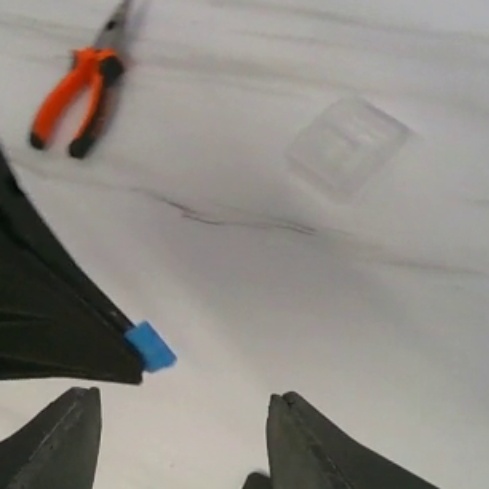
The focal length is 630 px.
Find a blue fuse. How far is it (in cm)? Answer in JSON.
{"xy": [155, 353], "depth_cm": 22.8}
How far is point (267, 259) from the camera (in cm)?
41.0
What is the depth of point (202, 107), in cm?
47.5
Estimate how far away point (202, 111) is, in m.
0.474
